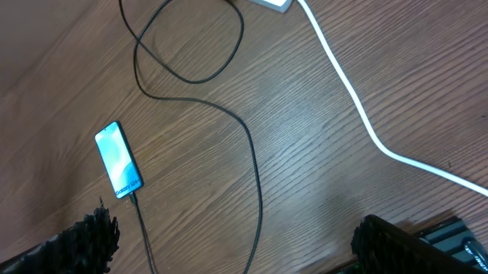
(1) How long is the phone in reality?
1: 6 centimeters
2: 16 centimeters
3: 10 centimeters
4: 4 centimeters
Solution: 2
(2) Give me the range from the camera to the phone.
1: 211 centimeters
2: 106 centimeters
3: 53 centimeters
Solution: 3
